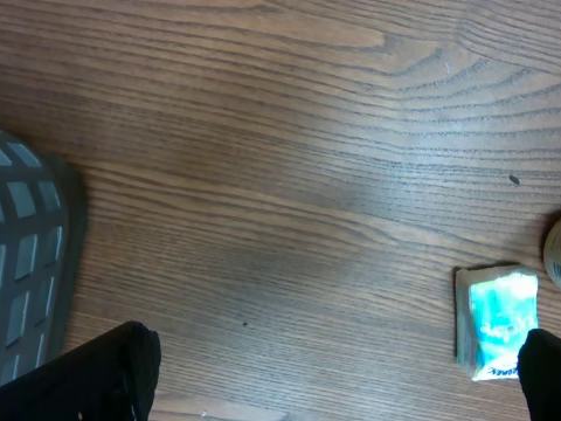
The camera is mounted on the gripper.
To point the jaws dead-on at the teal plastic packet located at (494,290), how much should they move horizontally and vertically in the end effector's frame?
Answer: right by 10.4cm and down by 8.4cm
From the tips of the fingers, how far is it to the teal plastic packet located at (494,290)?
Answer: 18.7cm
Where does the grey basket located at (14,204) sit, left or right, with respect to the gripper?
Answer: left
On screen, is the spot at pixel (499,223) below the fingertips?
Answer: no
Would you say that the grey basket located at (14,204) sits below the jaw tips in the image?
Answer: no
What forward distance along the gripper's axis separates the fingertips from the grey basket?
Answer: 9.0cm
